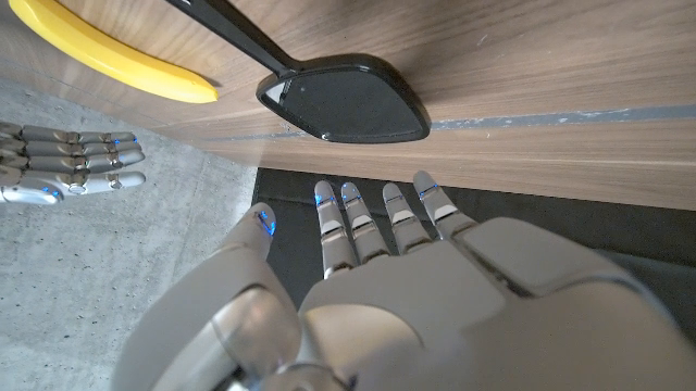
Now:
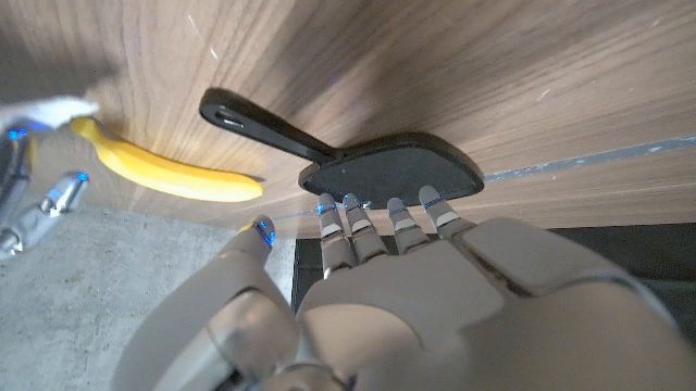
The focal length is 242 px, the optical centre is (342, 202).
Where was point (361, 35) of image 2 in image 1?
out of view
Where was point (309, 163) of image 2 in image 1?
[268, 73]
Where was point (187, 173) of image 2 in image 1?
[129, 55]
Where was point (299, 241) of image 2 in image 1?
[261, 170]
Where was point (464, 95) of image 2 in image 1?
[416, 22]
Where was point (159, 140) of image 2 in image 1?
[91, 3]
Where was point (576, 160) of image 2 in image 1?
[505, 119]
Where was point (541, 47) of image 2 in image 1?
out of view
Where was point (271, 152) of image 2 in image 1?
[226, 50]
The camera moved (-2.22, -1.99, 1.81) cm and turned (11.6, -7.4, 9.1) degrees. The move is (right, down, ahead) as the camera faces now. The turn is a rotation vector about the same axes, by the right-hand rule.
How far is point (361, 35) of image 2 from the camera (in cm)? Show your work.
In image 1: out of view, so can't triangulate
Estimated depth ≈ 11.9 cm
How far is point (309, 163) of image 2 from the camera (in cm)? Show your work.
In image 1: (268, 73)
Lens distortion: small, but non-square pixels can throw off triangulation
Estimated depth ≈ 26.2 cm
